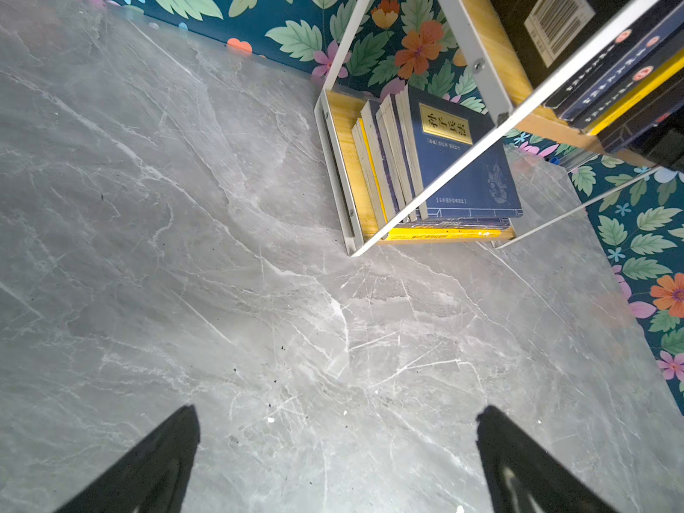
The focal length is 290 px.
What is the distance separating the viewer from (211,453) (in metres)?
0.212

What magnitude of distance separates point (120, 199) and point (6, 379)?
0.139 m

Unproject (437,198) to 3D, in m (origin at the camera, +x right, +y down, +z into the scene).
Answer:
(0.097, -0.055, 0.294)

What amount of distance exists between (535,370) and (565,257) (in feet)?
0.944

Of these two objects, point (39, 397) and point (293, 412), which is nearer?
point (39, 397)

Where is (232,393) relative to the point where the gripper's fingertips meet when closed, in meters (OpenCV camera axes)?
(-0.088, 0.052, 0.139)

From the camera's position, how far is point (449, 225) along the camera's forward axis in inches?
13.74

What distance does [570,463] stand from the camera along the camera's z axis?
0.377m

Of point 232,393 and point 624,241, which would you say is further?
point 624,241

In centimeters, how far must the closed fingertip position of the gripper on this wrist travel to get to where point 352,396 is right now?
19.9

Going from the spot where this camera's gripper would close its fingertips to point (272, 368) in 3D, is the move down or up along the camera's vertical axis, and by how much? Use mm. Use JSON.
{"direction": "down", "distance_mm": 41}

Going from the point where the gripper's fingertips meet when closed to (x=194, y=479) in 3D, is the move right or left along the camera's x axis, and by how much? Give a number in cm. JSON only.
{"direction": "left", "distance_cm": 10.3}

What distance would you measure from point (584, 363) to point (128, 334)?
2.076ft

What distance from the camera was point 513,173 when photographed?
1.995ft

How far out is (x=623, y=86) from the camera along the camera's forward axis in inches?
6.76

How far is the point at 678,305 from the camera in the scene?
622mm

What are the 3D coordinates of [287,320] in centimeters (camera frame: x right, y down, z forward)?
(-5.2, 5.8, 27.5)

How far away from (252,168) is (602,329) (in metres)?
0.673

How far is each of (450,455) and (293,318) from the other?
8.48 inches

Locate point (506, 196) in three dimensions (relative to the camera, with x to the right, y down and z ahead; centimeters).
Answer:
(21.1, -7.2, 37.0)

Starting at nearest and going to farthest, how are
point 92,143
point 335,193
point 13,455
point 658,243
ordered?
point 13,455 < point 92,143 < point 335,193 < point 658,243

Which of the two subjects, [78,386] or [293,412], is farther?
[293,412]

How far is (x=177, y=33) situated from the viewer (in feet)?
1.124

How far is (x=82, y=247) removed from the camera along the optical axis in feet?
0.728

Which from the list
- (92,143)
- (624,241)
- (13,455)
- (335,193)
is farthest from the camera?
(624,241)

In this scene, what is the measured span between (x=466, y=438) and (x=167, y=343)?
316 millimetres

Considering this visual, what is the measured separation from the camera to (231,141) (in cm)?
31.9
